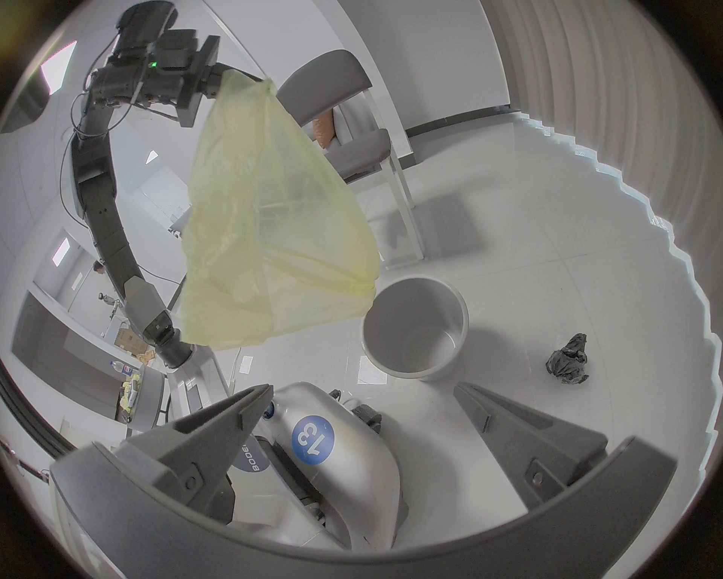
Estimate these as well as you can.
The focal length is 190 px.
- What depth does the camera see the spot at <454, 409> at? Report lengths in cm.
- It's roughly 44.3 centimeters from the lens.
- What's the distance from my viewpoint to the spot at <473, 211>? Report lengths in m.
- Roughly 0.770 meters from the viewpoint.
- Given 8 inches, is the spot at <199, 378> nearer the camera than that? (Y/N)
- N
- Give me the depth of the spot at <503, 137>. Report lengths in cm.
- It's roughly 99.5 centimeters from the lens.
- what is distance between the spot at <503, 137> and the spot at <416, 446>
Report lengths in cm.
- ~185.4 centimeters
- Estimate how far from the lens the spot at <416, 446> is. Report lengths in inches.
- Approximately 17.0 inches.
